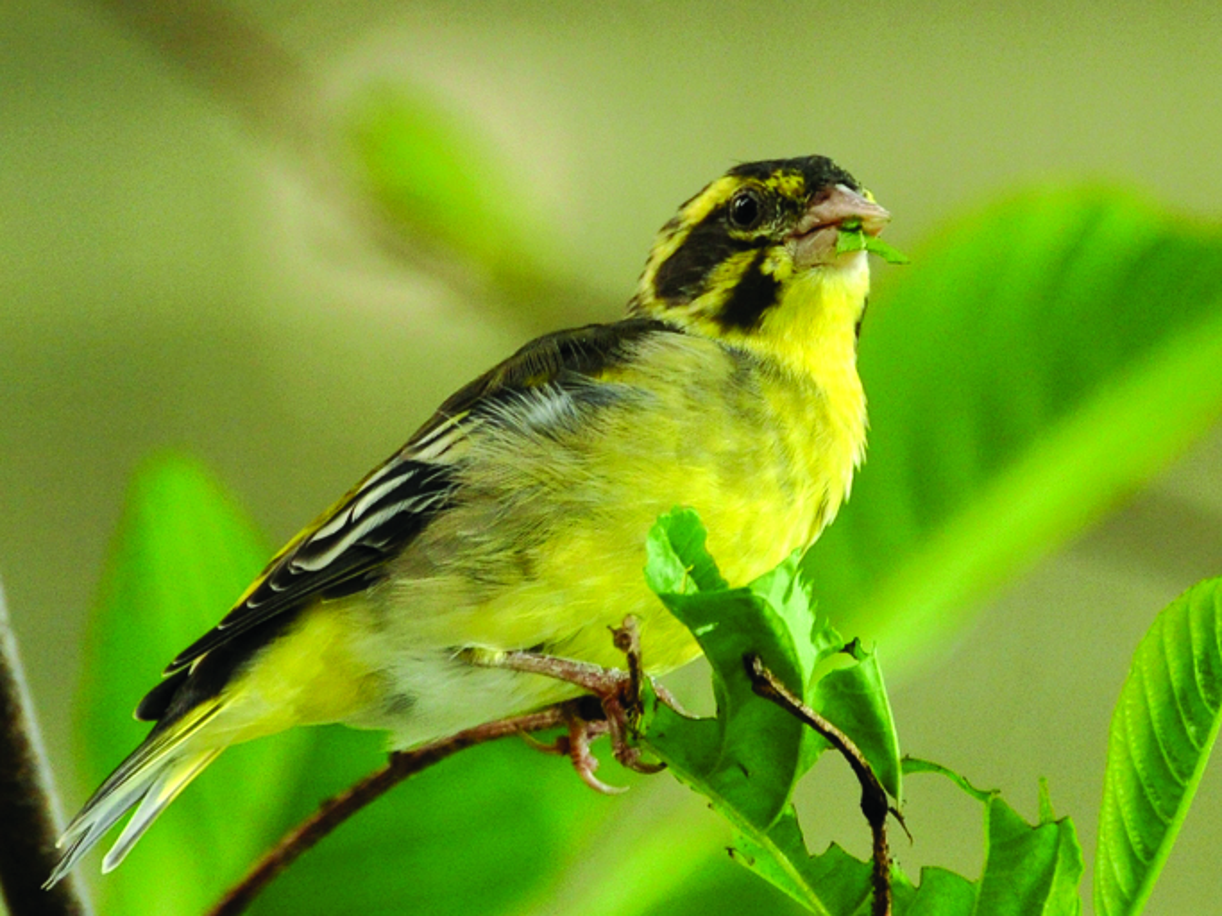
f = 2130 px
true length of the bird at column 550, row 500: 12 centimeters.
the bird at column 550, row 500 - width: 4 centimeters.
the bird at column 550, row 500 z distance from camera: 24 centimeters.
